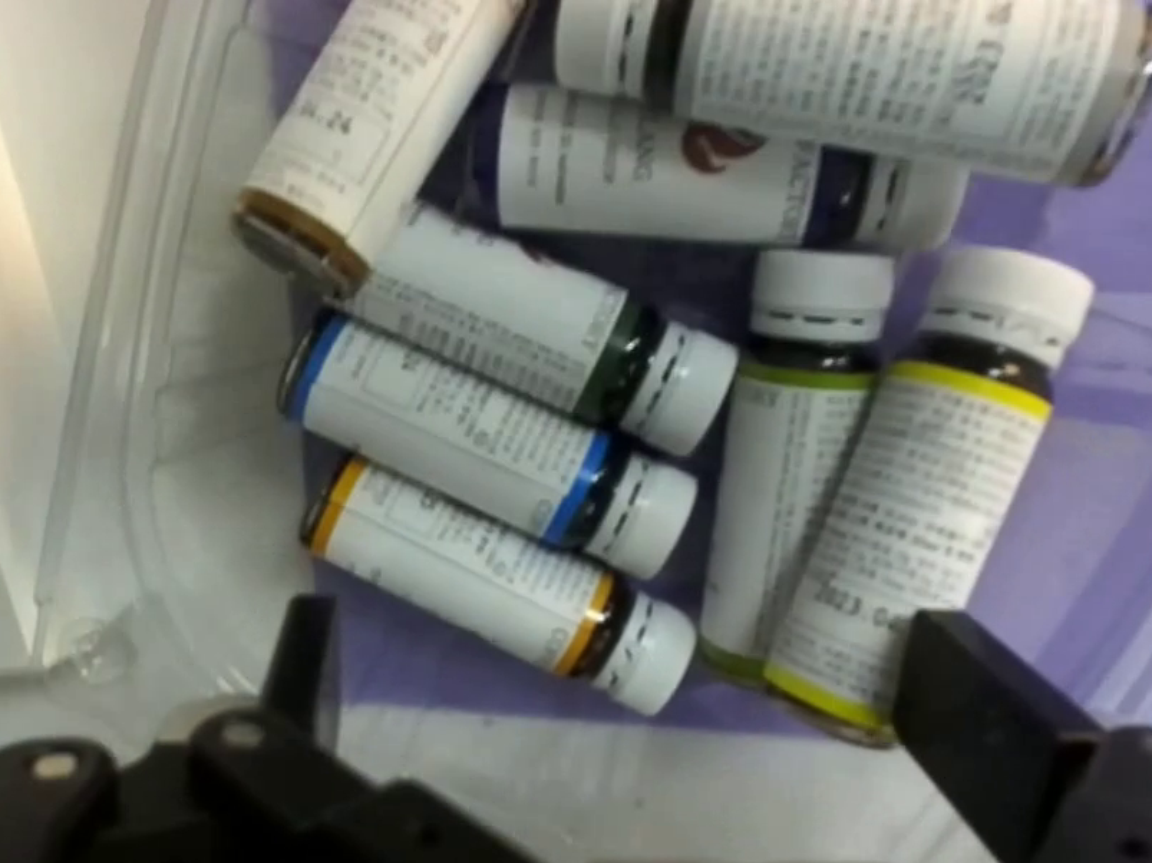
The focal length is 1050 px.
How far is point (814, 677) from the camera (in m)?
0.17
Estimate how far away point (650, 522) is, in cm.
18.5
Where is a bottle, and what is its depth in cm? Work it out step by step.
Position in the image: (961, 403)
Opposite edges: (826, 724), (1027, 254)
Size in pixels = sqrt((1027 - 826)**2 + (724 - 254)**2) = 511 px
Actual size ~ 7.8 cm
Distance from the camera = focal length * actual size / size in pixels = 1050 * 7.8 / 511 = 16.0 cm
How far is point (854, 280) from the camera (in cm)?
16.4
